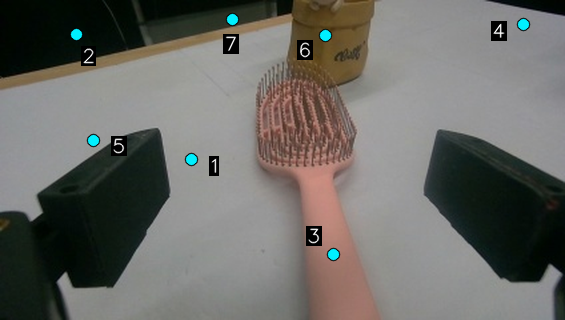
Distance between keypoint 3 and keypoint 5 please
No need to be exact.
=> ~21 cm
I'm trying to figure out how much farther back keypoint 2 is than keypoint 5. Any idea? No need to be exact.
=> ~104 cm
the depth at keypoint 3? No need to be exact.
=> ~13 cm
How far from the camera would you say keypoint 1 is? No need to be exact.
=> ~22 cm
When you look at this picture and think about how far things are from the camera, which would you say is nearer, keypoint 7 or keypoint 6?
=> keypoint 6
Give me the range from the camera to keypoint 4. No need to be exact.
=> ~44 cm
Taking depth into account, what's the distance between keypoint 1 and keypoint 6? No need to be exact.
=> ~16 cm
